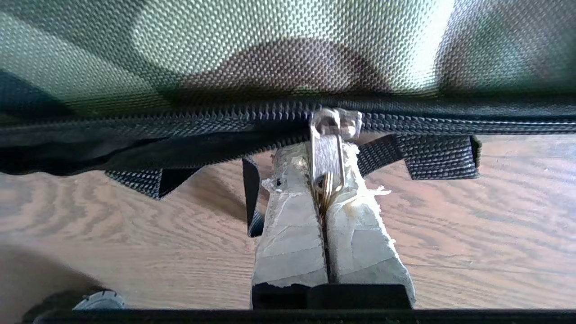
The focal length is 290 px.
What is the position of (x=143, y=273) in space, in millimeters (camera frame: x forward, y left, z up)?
(370, 186, -139)

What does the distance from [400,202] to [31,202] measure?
417 millimetres

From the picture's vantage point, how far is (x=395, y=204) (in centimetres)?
27.6

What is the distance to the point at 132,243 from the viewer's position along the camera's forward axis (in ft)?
1.144

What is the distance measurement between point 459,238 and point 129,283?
0.399 metres

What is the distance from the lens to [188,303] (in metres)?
0.384

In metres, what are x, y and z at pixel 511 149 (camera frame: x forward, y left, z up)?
(0.239, -0.185, 0.013)

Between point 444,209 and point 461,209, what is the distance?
1.5 centimetres

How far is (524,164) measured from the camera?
0.797 ft

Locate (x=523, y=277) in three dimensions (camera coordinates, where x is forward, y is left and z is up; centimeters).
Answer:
(29.1, -23.6, -11.4)

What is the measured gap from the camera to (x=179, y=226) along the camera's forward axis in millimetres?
326

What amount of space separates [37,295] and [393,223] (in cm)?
50.7

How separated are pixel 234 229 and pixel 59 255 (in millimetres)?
253

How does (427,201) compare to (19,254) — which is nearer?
(427,201)

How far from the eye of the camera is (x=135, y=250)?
35.3 cm

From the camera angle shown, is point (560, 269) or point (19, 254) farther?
point (19, 254)

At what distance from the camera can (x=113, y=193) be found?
1.048 ft

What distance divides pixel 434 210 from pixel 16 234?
499 millimetres

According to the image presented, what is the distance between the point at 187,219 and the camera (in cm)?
32.0

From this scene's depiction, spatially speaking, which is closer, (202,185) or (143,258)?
(202,185)

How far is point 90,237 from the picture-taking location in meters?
0.355
